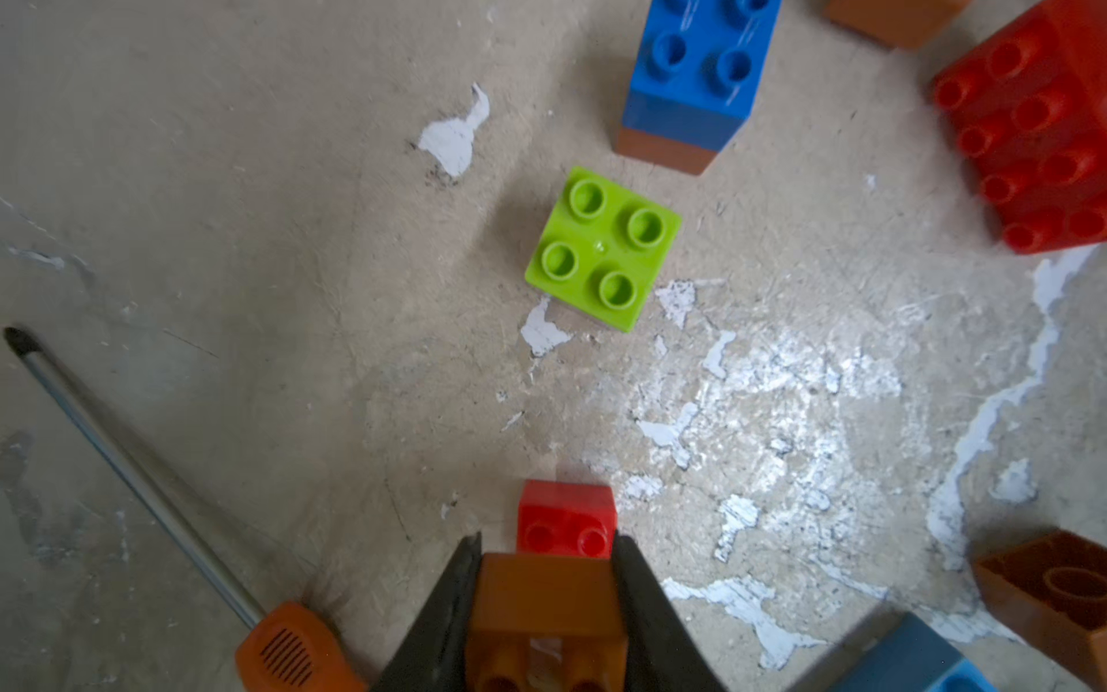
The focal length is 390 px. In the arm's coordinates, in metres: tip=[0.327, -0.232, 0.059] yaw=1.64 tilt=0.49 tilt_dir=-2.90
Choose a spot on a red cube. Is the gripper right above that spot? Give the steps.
Red cube: at (567, 512)
Going straight down, the gripper lands at: (550, 558)
Error right in the image ≈ 0.003 m
Error up in the image ≈ 0.000 m
Image right, in the arm's axes = (cos(yaw), sin(yaw)) = (cos(1.64), sin(1.64)) = (-0.069, 0.998)
Image up, in the arm's axes = (-sin(yaw), cos(yaw)) = (-0.998, -0.069)
Move = error right * image right + error up * image up = 0.003 * (-0.069, 0.998) + 0.000 * (-0.998, -0.069) = (0.000, 0.003) m
New position = tip + move = (0.327, -0.232) + (0.000, 0.003) = (0.327, -0.229) m
Length of the move = sqrt(0.000^2 + 0.003^2) = 0.003 m
Lined up (within 0.02 m)? 0.003 < 0.02, so yes
